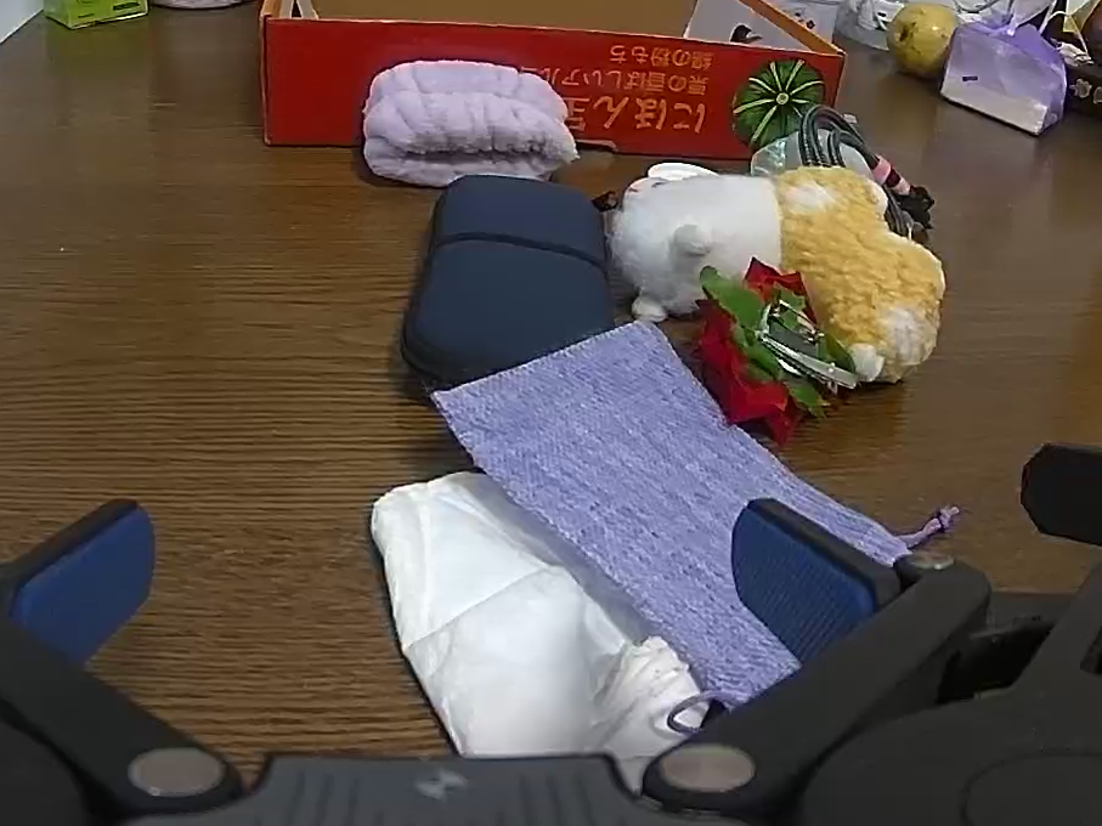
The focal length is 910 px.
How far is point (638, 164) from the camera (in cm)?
48.7
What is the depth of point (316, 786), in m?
0.057
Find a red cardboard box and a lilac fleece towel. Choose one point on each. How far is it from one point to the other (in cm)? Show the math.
Red cardboard box: pixel (316, 79), depth ≈ 45.5 cm
Lilac fleece towel: pixel (438, 123), depth ≈ 41.9 cm
Difference across the image ≈ 6.9 cm
Depth difference = 45.5 - 41.9 = 3.6 cm
Distance = √(difference across the image² + depth difference²) = √(6.9² + 3.6²) = 7.8 cm
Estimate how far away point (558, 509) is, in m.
0.226
